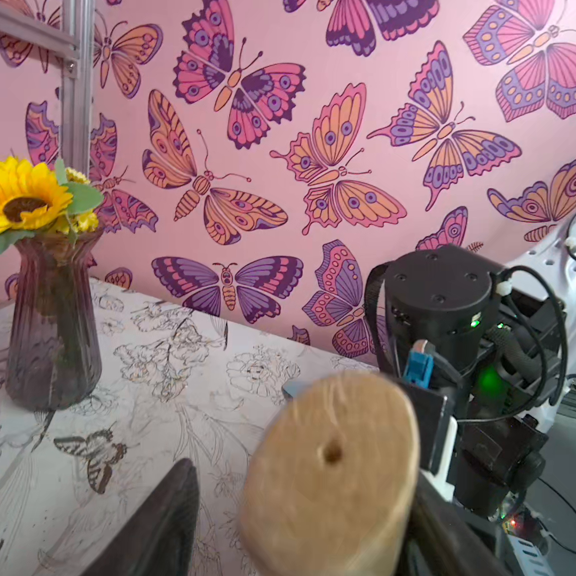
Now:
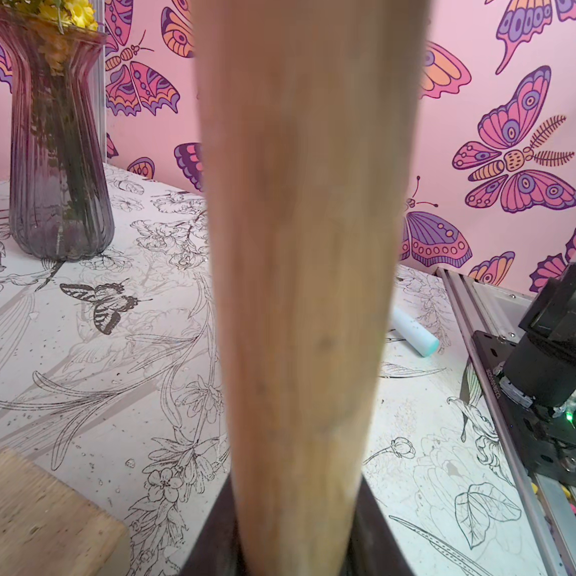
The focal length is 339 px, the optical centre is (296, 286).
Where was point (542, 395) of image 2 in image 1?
[477, 508]
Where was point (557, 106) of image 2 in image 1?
[475, 235]
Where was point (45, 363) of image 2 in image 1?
[47, 538]
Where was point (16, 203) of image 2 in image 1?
[13, 362]
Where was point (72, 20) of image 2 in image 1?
[78, 227]
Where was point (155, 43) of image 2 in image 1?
[136, 176]
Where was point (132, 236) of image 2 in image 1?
[116, 367]
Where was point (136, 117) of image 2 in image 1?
[116, 234]
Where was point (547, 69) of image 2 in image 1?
[464, 209]
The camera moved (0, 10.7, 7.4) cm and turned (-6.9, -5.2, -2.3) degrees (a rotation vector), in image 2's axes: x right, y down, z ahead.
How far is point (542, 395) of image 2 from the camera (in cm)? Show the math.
Same point in image 1: (477, 508)
Lens distortion: small, but non-square pixels can throw off triangulation
Depth by eye ≈ 34.9 cm
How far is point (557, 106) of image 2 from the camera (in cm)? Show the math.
Same point in image 1: (475, 235)
Lens distortion: small, but non-square pixels can throw off triangulation
Depth by eye ≈ 51.0 cm
